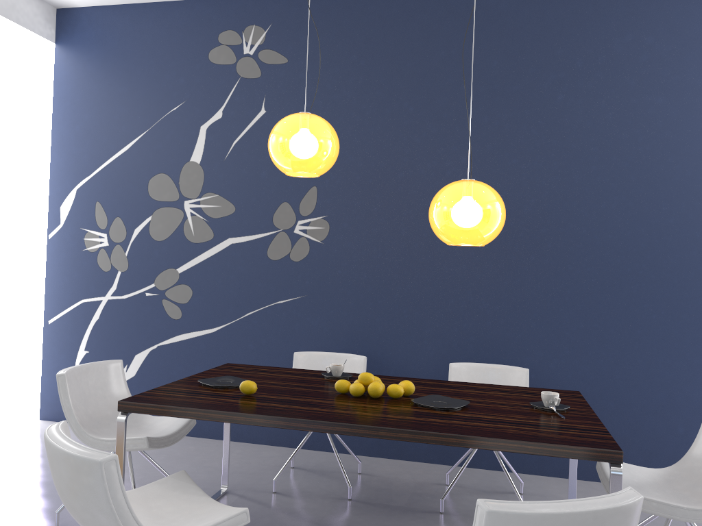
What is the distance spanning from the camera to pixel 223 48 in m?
4.81

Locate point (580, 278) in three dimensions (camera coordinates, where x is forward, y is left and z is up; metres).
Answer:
(4.19, -1.58, -0.11)

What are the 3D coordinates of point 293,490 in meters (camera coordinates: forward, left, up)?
(3.78, 0.36, -1.41)

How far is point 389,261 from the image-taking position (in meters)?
4.49

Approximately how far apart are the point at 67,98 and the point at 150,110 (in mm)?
794

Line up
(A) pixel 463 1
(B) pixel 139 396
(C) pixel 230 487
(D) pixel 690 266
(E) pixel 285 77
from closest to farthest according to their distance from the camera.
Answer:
1. (B) pixel 139 396
2. (C) pixel 230 487
3. (D) pixel 690 266
4. (A) pixel 463 1
5. (E) pixel 285 77

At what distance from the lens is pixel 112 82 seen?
504 centimetres

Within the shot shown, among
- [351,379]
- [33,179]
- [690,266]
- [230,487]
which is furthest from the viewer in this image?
[33,179]

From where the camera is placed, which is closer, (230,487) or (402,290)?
(230,487)

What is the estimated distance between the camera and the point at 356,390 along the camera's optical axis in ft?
9.43

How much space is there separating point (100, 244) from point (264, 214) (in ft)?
4.79

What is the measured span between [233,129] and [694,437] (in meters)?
3.95

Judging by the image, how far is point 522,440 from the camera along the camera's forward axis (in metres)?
2.26

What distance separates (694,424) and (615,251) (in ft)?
4.08

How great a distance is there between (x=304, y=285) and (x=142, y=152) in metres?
1.75

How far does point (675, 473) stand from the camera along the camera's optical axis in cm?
286

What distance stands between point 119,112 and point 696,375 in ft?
15.6

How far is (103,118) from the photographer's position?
5.05 m

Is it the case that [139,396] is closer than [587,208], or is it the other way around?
[139,396]

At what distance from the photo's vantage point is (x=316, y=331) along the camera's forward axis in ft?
15.1

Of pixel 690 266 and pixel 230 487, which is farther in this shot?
pixel 690 266

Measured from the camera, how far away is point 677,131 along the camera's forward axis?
13.3 feet

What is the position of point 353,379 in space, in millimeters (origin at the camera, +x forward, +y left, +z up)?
(3345, -13, -643)
